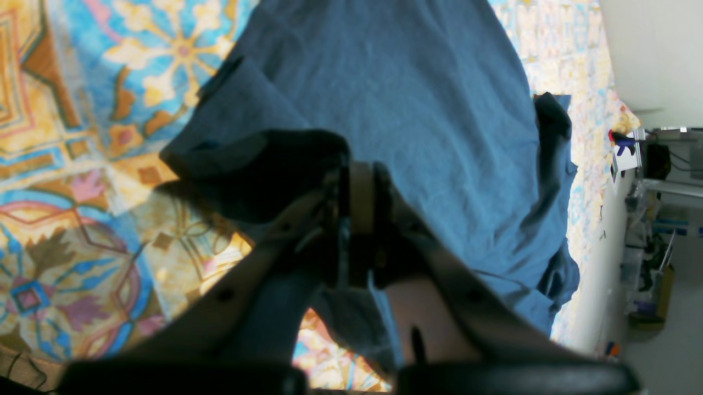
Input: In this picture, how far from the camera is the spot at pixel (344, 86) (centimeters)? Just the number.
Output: 20.9
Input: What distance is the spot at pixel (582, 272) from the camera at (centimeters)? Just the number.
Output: 73.5
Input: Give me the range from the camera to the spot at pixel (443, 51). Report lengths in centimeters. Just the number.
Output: 27.2
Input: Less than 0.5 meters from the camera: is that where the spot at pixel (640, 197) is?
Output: nope
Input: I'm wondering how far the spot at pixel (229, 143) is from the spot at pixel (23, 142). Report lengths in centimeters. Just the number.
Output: 7.5
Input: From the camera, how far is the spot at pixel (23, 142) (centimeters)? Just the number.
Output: 11.3
